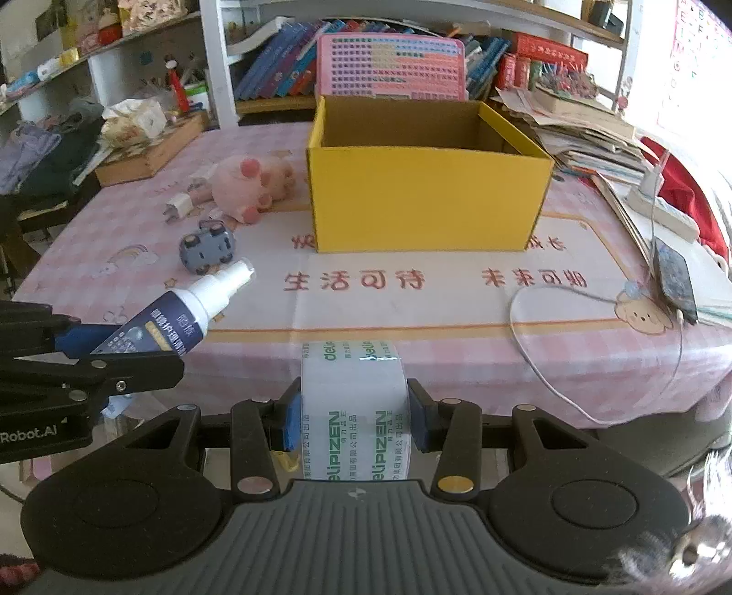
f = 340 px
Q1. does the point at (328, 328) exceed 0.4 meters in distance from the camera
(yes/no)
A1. no

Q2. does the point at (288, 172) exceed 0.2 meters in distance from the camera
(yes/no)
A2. yes

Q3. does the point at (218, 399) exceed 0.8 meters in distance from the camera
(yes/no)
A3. no

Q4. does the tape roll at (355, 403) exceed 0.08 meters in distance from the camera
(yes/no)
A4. yes

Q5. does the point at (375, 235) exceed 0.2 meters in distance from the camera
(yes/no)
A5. yes

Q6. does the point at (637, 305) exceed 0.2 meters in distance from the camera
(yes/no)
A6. yes

